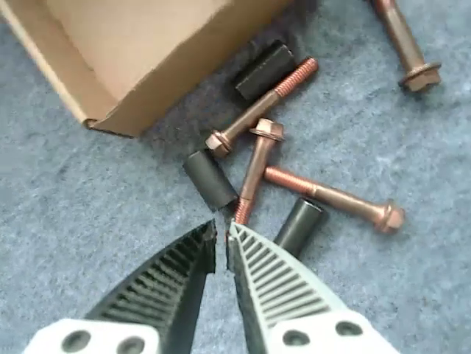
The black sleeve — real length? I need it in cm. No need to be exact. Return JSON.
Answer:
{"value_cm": 4}
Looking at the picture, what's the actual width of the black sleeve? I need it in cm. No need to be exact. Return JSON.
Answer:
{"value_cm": 2}
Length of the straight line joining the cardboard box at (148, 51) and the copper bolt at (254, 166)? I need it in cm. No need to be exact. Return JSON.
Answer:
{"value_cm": 10}
